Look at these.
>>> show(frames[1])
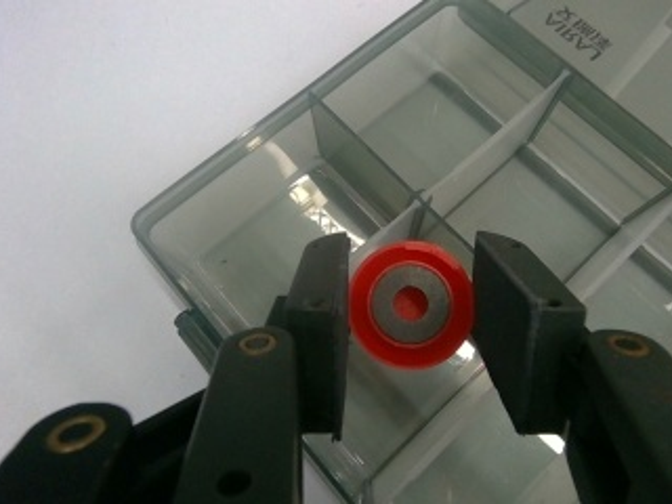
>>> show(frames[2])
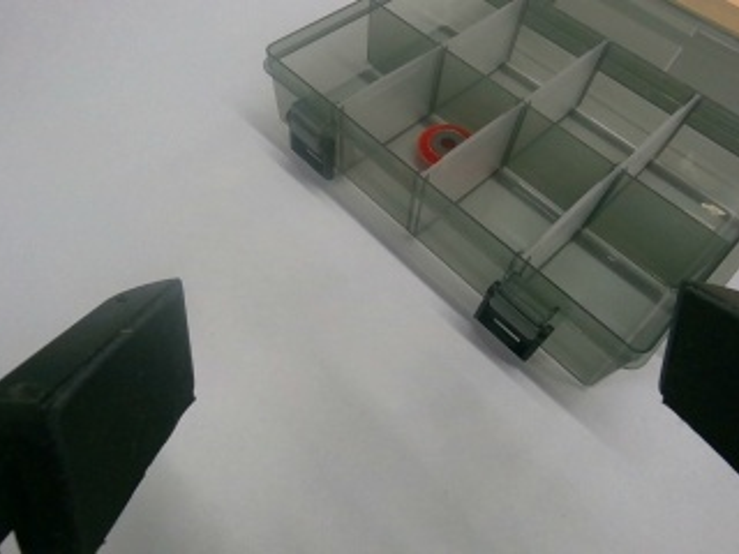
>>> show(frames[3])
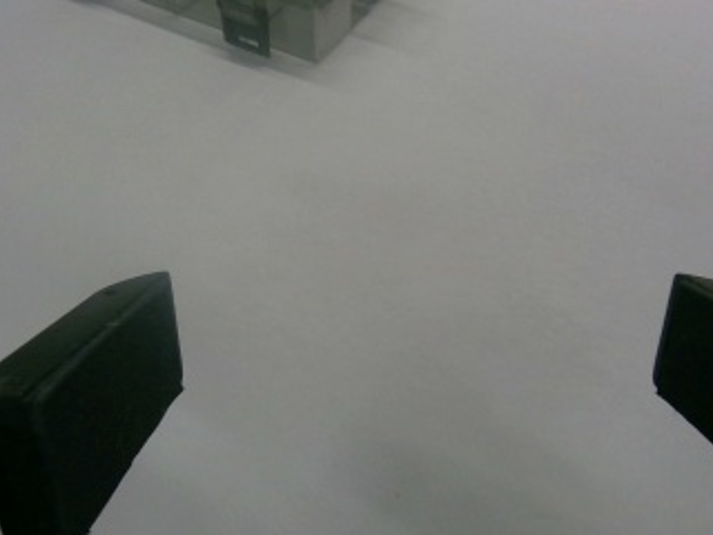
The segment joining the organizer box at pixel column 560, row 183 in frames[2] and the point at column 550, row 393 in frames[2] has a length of 4 inches.
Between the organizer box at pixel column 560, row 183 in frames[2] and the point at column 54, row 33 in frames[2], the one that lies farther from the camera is the point at column 54, row 33 in frames[2].
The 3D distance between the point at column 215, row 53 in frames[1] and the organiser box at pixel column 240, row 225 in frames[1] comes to 3 inches.
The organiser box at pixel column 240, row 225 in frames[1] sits 7 inches from the camera.
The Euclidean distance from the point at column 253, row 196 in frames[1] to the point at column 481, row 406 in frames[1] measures 4 inches.
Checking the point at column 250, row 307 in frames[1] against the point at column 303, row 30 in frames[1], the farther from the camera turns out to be the point at column 303, row 30 in frames[1].
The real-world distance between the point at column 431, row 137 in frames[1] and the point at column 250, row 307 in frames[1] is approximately 4 inches.
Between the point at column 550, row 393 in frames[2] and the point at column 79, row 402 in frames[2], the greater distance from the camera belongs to the point at column 550, row 393 in frames[2].
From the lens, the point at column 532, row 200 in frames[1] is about 6 inches away.
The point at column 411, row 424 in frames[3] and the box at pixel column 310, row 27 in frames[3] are 7 inches apart.
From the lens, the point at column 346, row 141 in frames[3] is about 9 inches away.
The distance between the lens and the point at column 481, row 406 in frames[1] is 6 inches.
